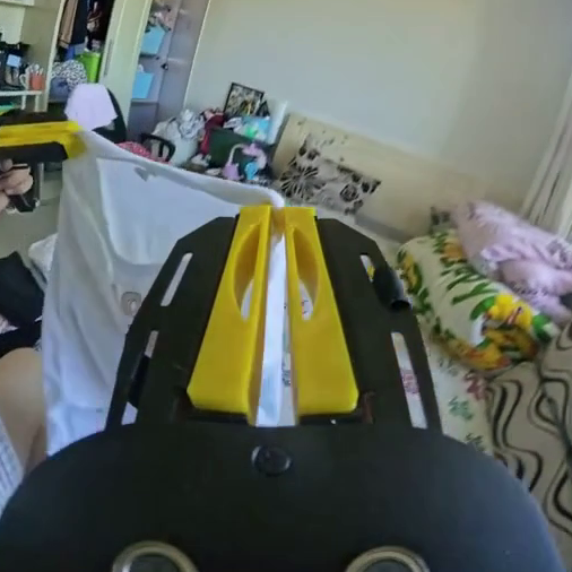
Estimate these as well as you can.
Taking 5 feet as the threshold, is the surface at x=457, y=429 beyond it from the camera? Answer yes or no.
No
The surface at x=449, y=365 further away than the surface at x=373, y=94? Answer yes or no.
No
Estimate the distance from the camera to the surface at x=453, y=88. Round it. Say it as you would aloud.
Six feet
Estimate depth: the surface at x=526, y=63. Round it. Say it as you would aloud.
Five feet
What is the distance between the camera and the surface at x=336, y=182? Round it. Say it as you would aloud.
Six feet
